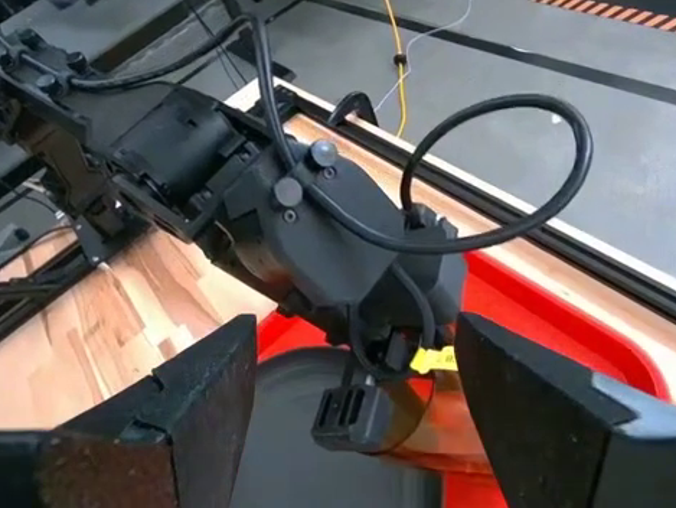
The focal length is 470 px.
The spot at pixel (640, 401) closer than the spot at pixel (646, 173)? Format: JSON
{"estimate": true}
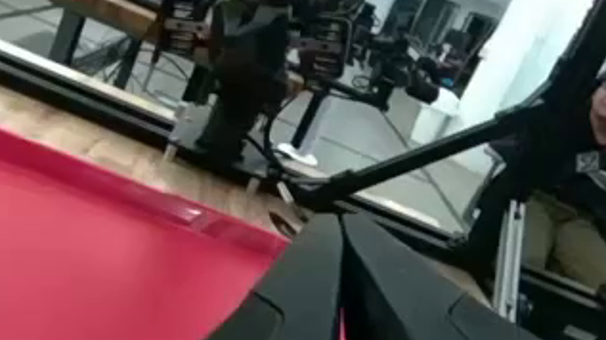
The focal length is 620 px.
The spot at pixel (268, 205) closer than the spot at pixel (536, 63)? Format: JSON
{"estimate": true}
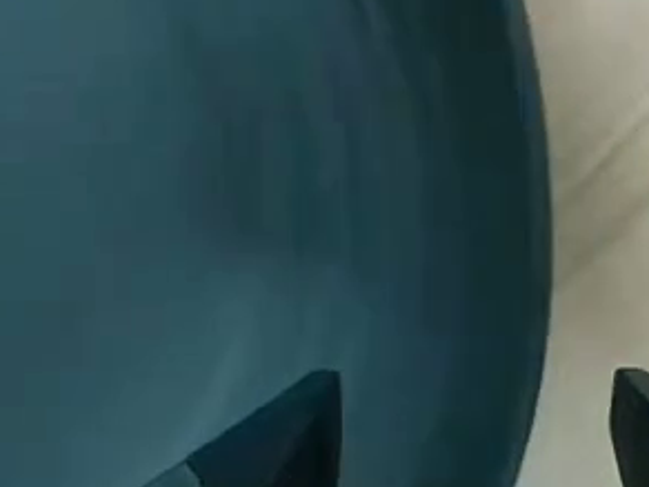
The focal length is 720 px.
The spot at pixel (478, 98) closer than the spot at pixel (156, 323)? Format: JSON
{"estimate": true}
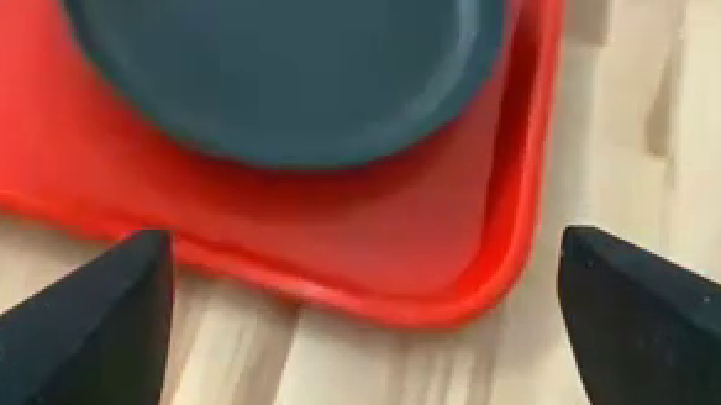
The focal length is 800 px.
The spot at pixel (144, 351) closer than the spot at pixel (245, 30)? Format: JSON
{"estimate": true}
